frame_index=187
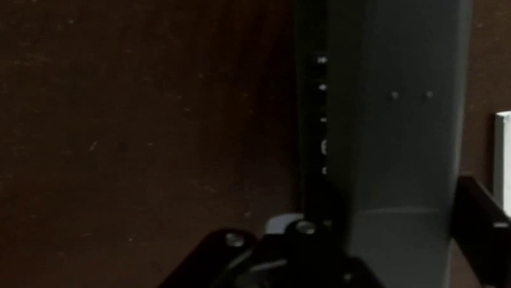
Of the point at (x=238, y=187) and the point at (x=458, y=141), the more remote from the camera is the point at (x=238, y=187).
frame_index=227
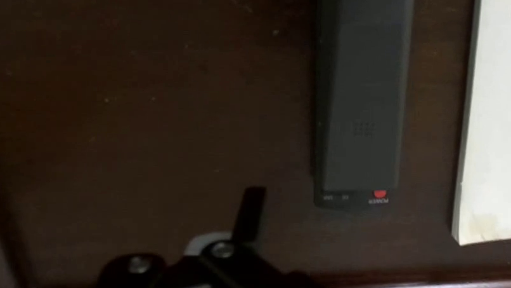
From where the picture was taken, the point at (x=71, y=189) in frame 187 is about 20.5 centimetres away.
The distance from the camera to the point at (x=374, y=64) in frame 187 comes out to 12.7 centimetres.
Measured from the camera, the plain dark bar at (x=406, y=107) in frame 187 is 13.2 centimetres away.
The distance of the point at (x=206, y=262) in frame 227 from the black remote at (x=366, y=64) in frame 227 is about 16.9 centimetres.
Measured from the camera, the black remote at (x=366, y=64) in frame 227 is 24.8 centimetres away.
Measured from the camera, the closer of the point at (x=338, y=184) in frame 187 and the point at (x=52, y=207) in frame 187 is the point at (x=338, y=184) in frame 187.
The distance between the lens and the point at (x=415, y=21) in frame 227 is 26.4 centimetres.
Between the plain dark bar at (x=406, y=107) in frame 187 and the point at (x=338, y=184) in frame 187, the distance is 3.4 centimetres.
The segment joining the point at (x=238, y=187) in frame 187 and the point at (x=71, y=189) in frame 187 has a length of 6.9 centimetres.
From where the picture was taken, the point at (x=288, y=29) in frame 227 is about 27.0 centimetres away.
